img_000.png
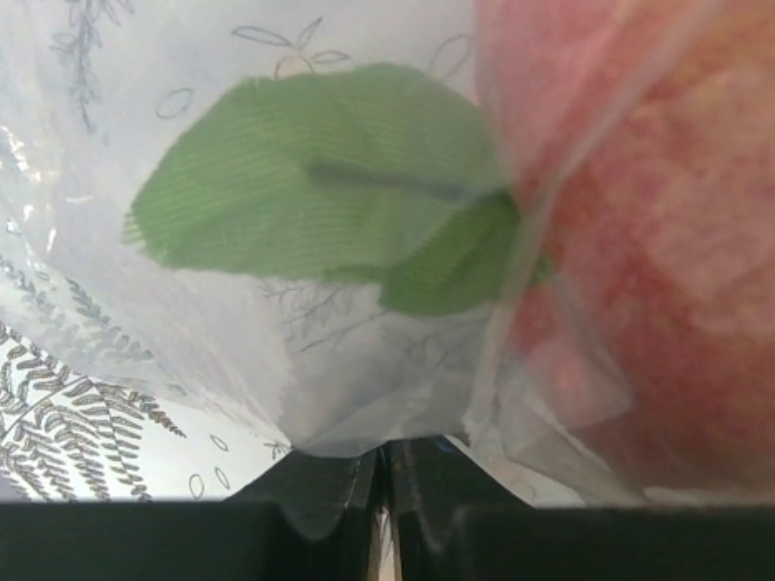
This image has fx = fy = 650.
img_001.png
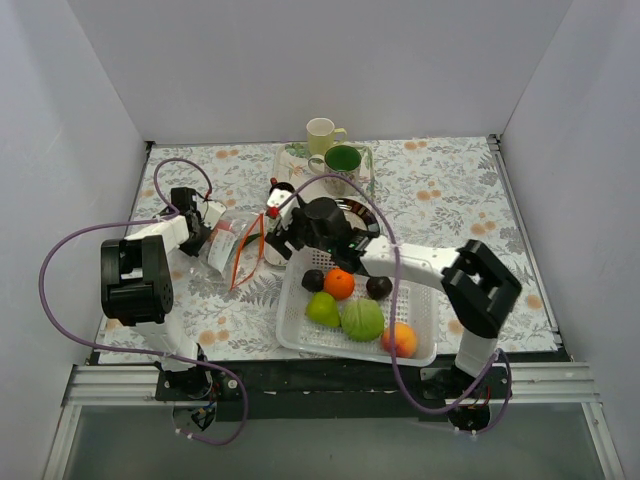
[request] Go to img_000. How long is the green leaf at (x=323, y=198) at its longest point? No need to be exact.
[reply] Around 0.07m.
